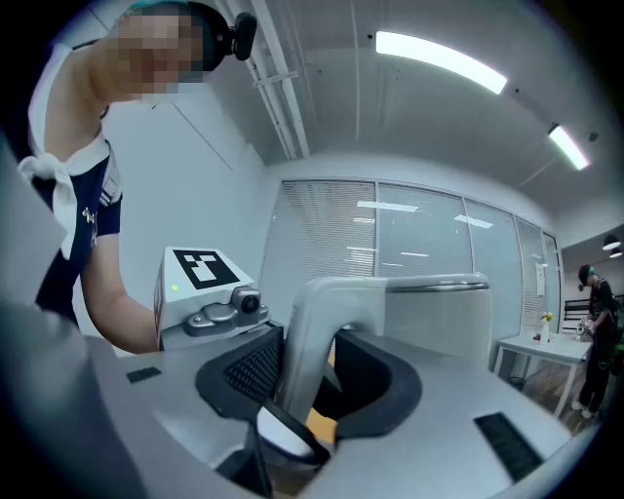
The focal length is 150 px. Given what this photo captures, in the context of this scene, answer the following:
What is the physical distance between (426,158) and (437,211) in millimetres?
702

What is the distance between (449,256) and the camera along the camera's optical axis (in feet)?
3.582

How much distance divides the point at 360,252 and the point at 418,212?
0.730 meters

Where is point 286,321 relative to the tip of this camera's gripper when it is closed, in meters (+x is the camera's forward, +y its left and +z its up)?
(1.129, 0.227, -0.565)

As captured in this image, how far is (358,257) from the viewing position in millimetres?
1256

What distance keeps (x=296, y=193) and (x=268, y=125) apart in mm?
1137

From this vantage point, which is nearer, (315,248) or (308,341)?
(308,341)

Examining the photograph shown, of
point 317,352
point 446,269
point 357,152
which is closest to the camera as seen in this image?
point 317,352

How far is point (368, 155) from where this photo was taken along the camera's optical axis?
1424 millimetres

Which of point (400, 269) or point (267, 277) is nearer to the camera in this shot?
point (400, 269)

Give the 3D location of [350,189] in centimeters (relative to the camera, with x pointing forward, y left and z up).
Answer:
(139.7, -38.6, 63.3)

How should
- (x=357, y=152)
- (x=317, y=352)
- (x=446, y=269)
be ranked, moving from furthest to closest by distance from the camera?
(x=357, y=152) > (x=446, y=269) > (x=317, y=352)

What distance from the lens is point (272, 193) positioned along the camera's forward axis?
1522 mm

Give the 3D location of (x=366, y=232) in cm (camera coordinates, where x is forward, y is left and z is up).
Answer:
(128.8, -49.0, 17.9)

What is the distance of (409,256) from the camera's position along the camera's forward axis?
117.2 cm

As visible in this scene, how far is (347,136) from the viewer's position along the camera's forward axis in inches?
59.95

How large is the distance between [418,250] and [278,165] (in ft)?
5.825

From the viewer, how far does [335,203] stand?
4.569ft

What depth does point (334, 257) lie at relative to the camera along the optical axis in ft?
4.230

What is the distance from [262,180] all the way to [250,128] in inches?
24.37

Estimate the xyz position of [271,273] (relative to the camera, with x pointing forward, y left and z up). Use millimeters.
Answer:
(1353, 385, -202)

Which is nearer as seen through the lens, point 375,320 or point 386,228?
point 375,320

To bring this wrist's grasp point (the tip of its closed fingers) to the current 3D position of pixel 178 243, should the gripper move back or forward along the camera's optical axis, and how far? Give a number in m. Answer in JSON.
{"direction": "forward", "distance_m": 0.677}

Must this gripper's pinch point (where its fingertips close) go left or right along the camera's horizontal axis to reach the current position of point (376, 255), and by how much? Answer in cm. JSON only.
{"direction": "right", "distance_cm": 57.2}

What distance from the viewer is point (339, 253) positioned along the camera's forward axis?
1290mm

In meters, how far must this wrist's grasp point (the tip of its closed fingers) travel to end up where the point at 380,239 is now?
1.314

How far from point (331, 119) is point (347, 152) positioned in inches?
29.10
